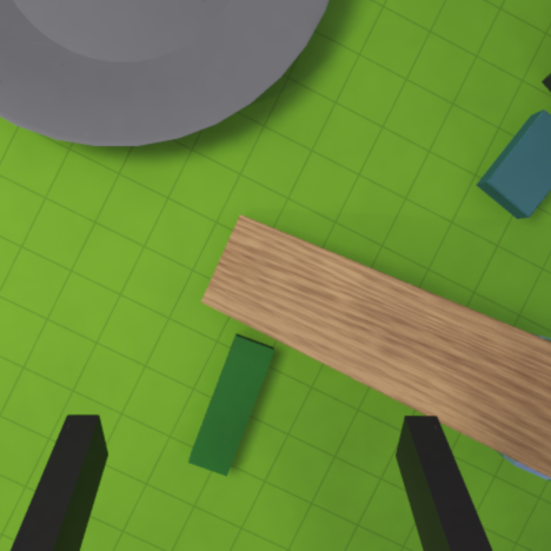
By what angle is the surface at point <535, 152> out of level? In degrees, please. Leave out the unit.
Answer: 0
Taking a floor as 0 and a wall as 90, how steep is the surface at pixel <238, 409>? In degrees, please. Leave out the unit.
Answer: 0
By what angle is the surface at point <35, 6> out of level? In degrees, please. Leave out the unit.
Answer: 0
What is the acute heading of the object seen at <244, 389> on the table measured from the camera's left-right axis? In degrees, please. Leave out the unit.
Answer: 69
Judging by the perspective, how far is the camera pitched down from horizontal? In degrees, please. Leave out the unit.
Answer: 84
